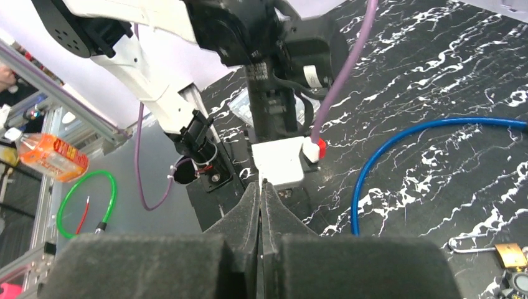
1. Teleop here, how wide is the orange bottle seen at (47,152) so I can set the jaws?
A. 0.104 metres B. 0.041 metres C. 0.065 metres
A
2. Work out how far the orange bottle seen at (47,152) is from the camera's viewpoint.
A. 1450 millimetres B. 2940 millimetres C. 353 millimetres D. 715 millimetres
D
